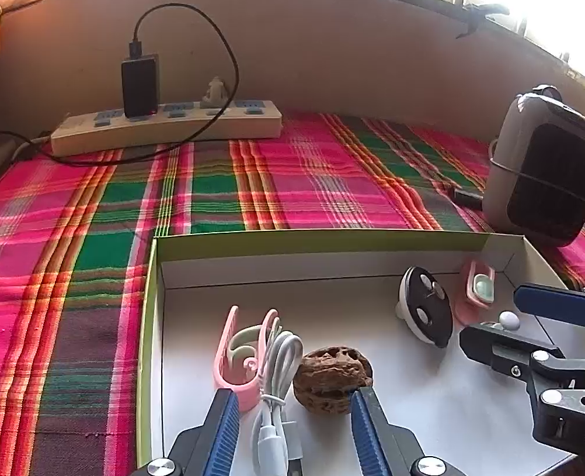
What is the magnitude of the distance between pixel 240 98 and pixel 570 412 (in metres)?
0.493

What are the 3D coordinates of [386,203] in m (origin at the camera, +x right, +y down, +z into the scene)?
(0.080, -0.031, 0.301)

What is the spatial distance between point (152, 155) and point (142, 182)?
0.186 feet

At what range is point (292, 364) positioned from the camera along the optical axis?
0.132 meters

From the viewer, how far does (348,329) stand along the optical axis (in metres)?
0.180

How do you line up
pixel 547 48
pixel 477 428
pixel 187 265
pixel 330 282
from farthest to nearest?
pixel 547 48 → pixel 330 282 → pixel 187 265 → pixel 477 428

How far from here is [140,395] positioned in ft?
0.330

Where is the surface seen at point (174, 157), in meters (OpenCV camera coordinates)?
(-0.113, -0.082, 0.334)

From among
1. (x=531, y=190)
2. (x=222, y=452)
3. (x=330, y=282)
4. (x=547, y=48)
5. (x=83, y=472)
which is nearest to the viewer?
(x=222, y=452)

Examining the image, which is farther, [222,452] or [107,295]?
[107,295]

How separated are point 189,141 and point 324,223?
19.3 centimetres

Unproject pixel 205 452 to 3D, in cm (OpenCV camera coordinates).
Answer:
(-2.2, 5.2, 7.5)

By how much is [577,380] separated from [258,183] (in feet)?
0.858

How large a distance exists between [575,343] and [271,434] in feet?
0.653

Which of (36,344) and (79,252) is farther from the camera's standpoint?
(79,252)

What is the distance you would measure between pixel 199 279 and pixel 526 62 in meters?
0.662

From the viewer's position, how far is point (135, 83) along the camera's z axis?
13.35 inches

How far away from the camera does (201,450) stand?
0.250ft

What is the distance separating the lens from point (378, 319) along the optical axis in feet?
0.618

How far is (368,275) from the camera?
0.213 meters

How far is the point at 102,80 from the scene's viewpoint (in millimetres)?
400

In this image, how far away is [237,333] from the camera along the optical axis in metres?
0.154
